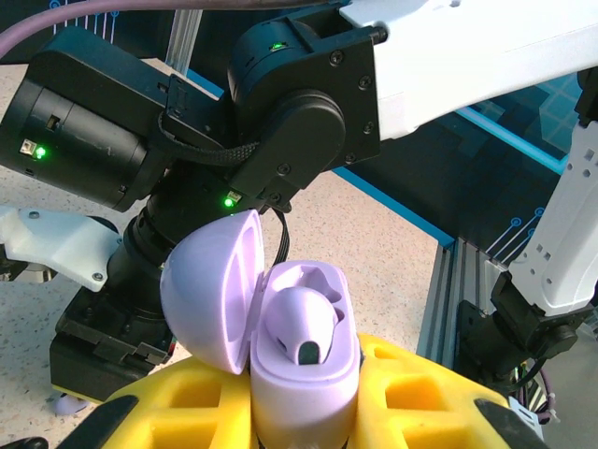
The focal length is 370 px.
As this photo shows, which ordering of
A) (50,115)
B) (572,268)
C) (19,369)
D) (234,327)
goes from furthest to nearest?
(572,268) > (19,369) > (50,115) > (234,327)

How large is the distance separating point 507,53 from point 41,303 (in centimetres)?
36.9

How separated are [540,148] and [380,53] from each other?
610 millimetres

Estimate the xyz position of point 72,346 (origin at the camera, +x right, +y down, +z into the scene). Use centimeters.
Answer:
(-13.5, 7.3, 21.4)

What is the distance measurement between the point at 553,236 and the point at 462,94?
0.224 meters

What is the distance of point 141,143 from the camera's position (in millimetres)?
168

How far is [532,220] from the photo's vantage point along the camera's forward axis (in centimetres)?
67.2

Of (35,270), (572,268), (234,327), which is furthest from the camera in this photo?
(572,268)

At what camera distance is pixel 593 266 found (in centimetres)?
32.7

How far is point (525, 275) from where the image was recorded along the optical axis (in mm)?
372

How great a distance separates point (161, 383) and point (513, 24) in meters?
0.198

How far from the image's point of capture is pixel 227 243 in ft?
0.222

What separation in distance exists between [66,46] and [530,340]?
468 millimetres

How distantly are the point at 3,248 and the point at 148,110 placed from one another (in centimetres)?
12.2

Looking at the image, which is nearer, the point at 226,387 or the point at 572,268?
the point at 226,387

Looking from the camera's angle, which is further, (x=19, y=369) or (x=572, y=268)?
(x=572, y=268)

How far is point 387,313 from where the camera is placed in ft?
1.546

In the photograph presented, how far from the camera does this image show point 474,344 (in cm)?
45.7

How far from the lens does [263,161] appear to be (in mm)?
157

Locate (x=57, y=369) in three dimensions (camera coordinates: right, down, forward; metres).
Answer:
(-0.147, 0.089, 0.219)

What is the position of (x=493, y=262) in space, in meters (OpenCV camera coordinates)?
(0.389, 0.077, 0.722)

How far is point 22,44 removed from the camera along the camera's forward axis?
0.543m

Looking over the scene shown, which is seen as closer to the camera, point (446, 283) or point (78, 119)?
point (78, 119)
